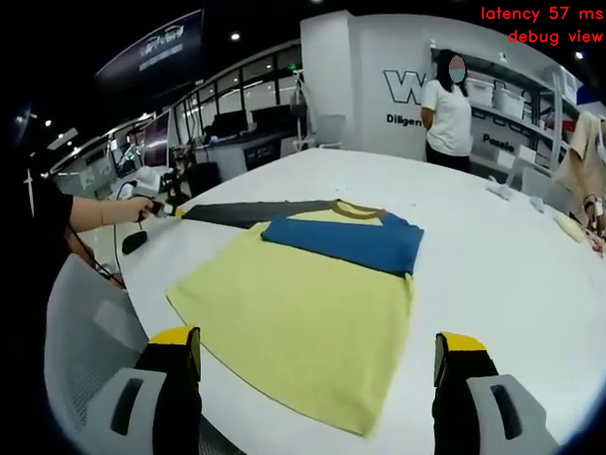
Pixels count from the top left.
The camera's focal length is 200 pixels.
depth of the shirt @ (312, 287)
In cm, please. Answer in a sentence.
In camera coordinates, the shirt @ (312, 287) has a depth of 29.2 cm.
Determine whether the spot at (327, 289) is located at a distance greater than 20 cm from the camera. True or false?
true
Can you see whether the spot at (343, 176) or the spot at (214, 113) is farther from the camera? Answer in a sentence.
Between the spot at (343, 176) and the spot at (214, 113), the one lying at greater depth is the spot at (214, 113).
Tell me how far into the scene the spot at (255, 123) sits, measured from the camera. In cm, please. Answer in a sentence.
The spot at (255, 123) has a depth from the camera of 357.8 cm.
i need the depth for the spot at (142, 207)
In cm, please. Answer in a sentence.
As far as I can tell, the spot at (142, 207) is 39.9 cm from the camera.
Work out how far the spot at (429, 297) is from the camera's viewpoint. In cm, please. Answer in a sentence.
From the viewpoint of this photo, the spot at (429, 297) is 24.6 cm away.
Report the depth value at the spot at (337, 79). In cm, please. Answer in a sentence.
In this image, the depth of the spot at (337, 79) is roughly 200.0 cm.
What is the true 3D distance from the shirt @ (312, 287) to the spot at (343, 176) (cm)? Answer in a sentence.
The straight-line distance between the shirt @ (312, 287) and the spot at (343, 176) is 51.7 cm.
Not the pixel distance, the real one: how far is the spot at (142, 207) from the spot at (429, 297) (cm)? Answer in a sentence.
A straight line from the spot at (142, 207) to the spot at (429, 297) would be 62.7 cm long.
